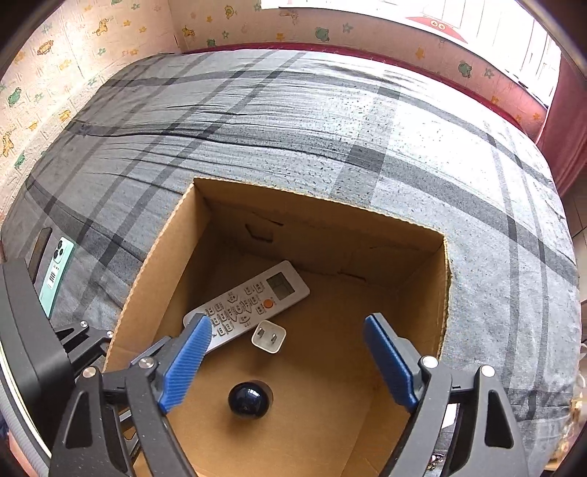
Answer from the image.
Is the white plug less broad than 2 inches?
yes
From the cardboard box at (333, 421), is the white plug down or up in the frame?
up
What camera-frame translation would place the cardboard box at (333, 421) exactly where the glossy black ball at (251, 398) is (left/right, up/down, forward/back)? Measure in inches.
left 3.0 inches; up 1.8 inches; back 0.6 inches
